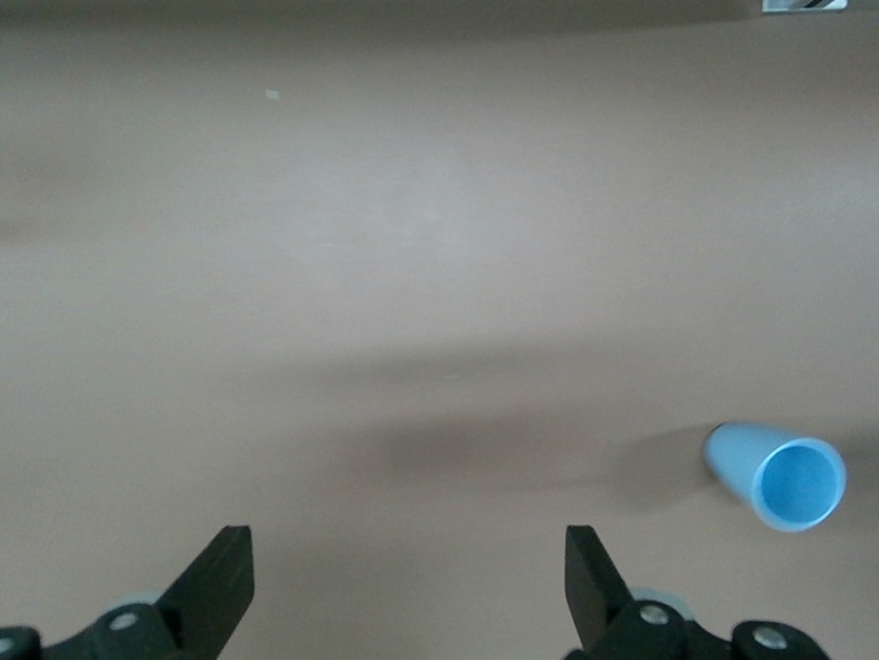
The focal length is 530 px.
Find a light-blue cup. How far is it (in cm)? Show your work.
Position in the image: (786, 473)
Edges: (760, 517), (785, 431)
Size in the image = √((785 - 760)² + (517 - 431)²) = 90 px
Actual size ≈ 8.2 cm
Distance = focal length × actual size / size in the image = 530 × 8.2 / 90 = 48.3 cm
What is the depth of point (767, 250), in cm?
52.6
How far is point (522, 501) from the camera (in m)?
0.557
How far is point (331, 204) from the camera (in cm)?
50.5
